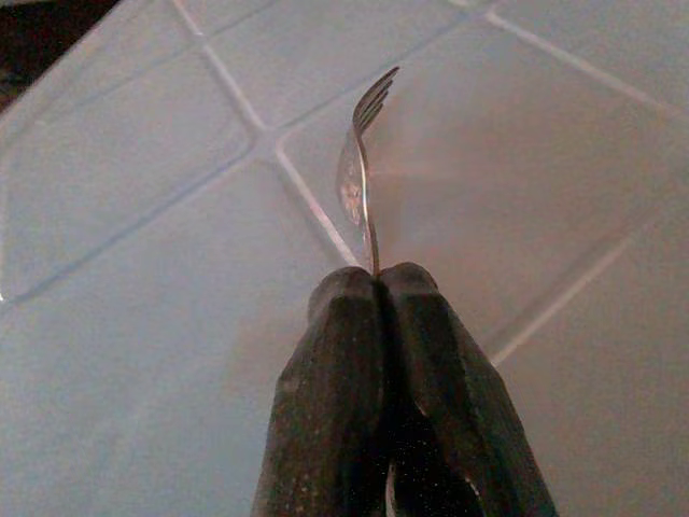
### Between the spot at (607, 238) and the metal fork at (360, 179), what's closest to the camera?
The closer one is the spot at (607, 238).

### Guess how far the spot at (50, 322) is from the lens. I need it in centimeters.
It's roughly 12.6 cm from the lens.

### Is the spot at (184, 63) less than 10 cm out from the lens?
nope

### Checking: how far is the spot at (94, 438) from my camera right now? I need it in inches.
4.0 in, roughly.

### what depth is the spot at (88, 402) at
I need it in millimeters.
The spot at (88, 402) sits about 109 mm away.

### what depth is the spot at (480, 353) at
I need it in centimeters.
Around 6.9 cm.

